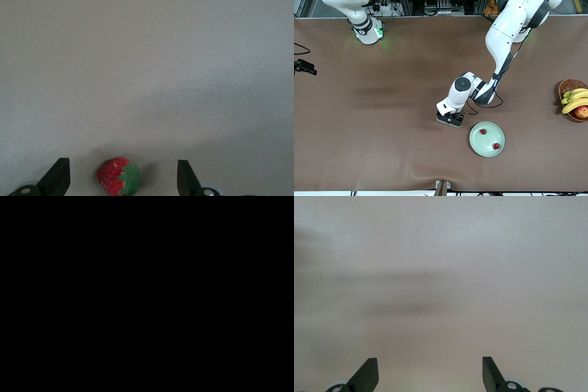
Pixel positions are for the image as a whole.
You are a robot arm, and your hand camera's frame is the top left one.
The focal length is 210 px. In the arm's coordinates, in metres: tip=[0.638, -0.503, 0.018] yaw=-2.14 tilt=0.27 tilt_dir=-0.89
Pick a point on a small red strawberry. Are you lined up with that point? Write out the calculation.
Small red strawberry: pixel (117, 177)
Going straight down, the gripper lands at: (123, 173)
Offset right in the image: about -0.004 m
Offset up in the image: about -0.003 m
Image right, in the arm's axes = (cos(yaw), sin(yaw)) = (cos(-2.14), sin(-2.14)) = (-0.539, -0.842)
Image up, in the arm's axes = (-sin(yaw), cos(yaw)) = (0.842, -0.539)
Move = offset right * image right + offset up * image up = -0.004 * (-0.539, -0.842) + (-0.003) * (0.842, -0.539) = (0.000, 0.005) m
Target = tip + move = (0.638, -0.503) + (0.000, 0.005) = (0.638, -0.498) m
Distance to move = sqrt(0.000^2 + 0.005^2) = 0.005 m
Lined up (within 0.02 m)? 0.005 < 0.02, so yes
